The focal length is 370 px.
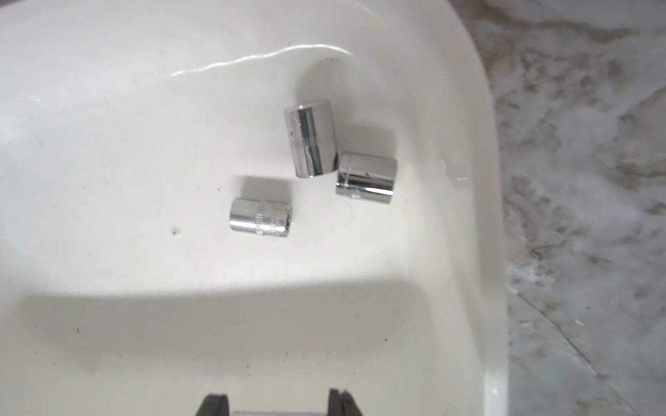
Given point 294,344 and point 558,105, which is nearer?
point 558,105

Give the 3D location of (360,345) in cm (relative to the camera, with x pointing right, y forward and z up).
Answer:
(1.1, 17.5, -5.9)

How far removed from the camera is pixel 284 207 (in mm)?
160

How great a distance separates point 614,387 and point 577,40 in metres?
0.132

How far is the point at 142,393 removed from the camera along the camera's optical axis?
6.95 inches

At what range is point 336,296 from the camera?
17.0 centimetres

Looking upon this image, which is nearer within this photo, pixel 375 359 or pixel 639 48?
pixel 639 48

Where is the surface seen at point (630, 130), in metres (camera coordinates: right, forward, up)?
(0.101, 0.144, 0.025)

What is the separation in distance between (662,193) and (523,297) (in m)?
0.057

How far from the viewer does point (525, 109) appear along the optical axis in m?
0.145

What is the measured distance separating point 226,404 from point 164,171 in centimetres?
10.9

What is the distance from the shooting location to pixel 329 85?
5.64 inches

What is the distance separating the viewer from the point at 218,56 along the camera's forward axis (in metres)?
0.142

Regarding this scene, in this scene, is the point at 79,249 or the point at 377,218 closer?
the point at 377,218

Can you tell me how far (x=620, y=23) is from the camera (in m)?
0.135

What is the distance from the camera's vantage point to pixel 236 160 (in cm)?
15.6

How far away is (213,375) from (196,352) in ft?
0.048

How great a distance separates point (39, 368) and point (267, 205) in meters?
0.160

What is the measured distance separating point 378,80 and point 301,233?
6.7cm

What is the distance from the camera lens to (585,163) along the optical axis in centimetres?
14.9

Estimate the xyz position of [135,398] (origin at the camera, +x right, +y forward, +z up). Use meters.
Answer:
(-0.100, 0.175, -0.090)
